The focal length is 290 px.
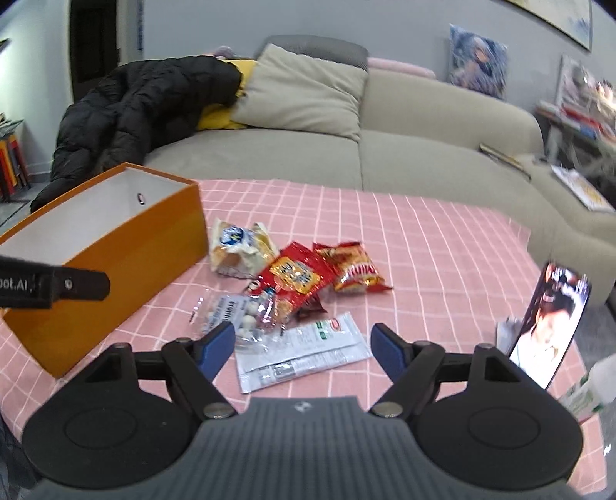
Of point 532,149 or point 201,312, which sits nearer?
point 201,312

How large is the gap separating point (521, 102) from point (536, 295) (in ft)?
4.837

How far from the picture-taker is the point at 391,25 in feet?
3.180

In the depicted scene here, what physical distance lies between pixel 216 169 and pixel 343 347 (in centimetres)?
55.9

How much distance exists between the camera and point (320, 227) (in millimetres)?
476

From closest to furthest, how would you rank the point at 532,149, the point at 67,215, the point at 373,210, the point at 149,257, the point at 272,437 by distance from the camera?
the point at 272,437, the point at 149,257, the point at 67,215, the point at 373,210, the point at 532,149

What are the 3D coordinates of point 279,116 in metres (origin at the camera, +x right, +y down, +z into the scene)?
(-0.083, -0.479, 0.880)

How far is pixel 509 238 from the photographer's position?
0.498 meters

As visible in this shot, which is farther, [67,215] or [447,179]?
[447,179]

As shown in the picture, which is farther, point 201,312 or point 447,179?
point 447,179

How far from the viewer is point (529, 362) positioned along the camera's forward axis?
0.220m

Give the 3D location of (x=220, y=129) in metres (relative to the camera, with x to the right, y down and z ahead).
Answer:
(-0.301, -0.464, 0.922)

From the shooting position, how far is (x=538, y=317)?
0.220m

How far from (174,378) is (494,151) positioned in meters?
1.253

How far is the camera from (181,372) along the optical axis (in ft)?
0.233

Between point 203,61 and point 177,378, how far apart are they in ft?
3.299

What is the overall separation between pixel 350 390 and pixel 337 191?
1.463 feet

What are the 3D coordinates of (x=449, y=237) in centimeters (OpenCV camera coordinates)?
(26.4, -4.0, 47.7)

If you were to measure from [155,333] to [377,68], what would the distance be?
4.270ft

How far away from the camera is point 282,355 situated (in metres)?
0.272

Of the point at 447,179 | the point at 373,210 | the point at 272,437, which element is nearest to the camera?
the point at 272,437

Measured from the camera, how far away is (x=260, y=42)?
1107 millimetres

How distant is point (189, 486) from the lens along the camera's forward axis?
0.033m
